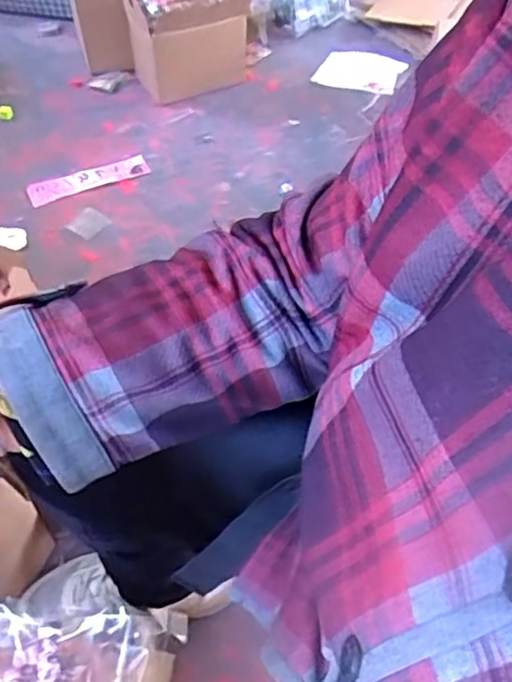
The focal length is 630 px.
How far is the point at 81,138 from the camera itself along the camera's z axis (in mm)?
1364

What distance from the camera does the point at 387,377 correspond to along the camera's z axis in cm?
26.0

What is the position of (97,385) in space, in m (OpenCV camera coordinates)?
(-0.086, 0.024, 0.350)

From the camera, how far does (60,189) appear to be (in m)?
1.239

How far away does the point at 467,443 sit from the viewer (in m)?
0.220

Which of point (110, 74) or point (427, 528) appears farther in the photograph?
point (110, 74)

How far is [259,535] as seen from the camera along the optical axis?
430 mm

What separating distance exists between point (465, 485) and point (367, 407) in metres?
0.066

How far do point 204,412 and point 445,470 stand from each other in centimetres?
18.5

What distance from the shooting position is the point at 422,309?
27.1 cm

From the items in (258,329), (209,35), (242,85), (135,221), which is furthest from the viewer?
(242,85)

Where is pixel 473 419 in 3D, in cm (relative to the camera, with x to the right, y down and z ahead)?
(7.5, 2.7, 21.7)

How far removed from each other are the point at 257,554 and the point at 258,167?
99.0cm

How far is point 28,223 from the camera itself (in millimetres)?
1180

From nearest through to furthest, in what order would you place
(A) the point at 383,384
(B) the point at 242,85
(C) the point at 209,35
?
(A) the point at 383,384 → (C) the point at 209,35 → (B) the point at 242,85

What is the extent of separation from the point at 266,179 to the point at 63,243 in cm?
42.2

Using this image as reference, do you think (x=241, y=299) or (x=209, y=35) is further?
(x=209, y=35)

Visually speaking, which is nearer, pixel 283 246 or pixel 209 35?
pixel 283 246

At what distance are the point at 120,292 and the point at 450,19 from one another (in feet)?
5.136

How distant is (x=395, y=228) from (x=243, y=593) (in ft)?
0.961

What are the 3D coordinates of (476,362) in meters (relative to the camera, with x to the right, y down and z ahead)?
(0.074, 0.007, 0.212)

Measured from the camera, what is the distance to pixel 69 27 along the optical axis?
66.08 inches

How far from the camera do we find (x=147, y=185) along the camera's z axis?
1.262 meters
